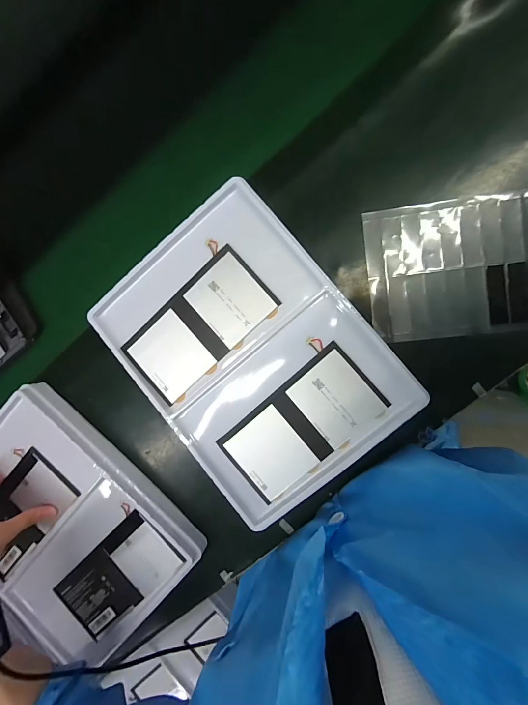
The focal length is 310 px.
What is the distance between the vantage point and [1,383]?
1.442ft

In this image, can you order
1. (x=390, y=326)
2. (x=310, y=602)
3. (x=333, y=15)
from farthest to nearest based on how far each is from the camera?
(x=333, y=15) → (x=390, y=326) → (x=310, y=602)

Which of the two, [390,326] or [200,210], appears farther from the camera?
[390,326]

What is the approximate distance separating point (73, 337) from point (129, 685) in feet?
2.222

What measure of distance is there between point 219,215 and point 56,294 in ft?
0.885

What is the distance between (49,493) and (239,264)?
15.35 inches

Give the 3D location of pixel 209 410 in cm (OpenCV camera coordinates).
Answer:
(-6.2, 6.7, 35.4)

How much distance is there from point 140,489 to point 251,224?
0.352 m

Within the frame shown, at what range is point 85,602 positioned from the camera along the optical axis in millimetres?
398

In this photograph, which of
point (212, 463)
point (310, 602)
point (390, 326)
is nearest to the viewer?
point (310, 602)

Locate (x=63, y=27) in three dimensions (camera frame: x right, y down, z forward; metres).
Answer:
(-0.279, -0.450, 0.441)

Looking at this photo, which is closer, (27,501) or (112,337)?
(112,337)

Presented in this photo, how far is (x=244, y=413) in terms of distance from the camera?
35.4 cm

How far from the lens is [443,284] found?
372 mm

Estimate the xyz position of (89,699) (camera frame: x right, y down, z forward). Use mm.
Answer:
(-186, 369, 318)

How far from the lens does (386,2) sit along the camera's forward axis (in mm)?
405

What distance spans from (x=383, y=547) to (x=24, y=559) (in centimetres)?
47.0

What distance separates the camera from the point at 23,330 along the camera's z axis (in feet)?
1.446

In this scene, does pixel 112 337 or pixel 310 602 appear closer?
pixel 310 602

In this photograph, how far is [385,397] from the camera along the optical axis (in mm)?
334

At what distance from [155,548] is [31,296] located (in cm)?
39.1

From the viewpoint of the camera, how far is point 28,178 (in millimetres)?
451

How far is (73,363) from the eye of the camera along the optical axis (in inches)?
17.12
